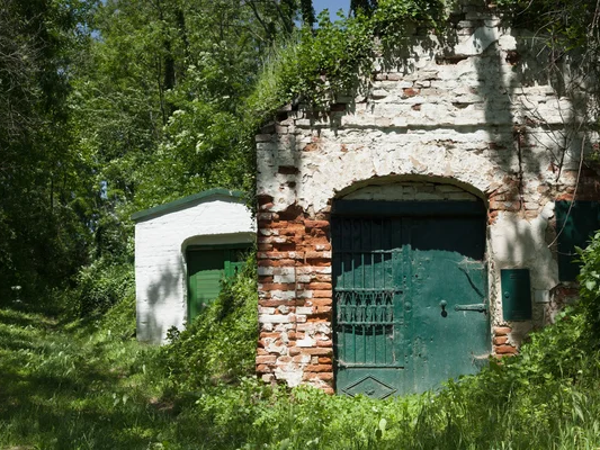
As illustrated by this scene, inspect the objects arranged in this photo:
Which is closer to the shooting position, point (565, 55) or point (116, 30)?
point (565, 55)

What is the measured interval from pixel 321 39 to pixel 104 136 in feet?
67.1

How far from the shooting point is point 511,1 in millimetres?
7405

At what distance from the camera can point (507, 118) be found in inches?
294

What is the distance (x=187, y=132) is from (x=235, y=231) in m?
7.34

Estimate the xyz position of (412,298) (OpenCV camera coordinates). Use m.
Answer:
(1.28, 0.84, 7.57)

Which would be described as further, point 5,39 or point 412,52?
point 5,39

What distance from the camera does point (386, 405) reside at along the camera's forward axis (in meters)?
7.06

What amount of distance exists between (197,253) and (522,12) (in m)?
8.13

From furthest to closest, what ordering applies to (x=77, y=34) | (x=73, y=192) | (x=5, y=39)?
1. (x=73, y=192)
2. (x=77, y=34)
3. (x=5, y=39)

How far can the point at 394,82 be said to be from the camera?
756 centimetres

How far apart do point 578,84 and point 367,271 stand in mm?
3172

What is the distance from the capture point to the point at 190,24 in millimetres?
25186

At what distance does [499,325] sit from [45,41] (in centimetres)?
1149

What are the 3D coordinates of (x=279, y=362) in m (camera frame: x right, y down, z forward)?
(-0.22, 1.52, 7.37)

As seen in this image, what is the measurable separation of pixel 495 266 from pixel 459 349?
1.04 metres

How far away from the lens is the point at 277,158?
755 cm

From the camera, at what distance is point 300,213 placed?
7517mm

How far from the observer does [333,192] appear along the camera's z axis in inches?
295

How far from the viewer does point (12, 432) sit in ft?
19.6

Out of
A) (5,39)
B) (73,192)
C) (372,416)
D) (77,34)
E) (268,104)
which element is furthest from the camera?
(73,192)

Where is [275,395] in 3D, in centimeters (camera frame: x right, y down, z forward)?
(-27, 185, 724)
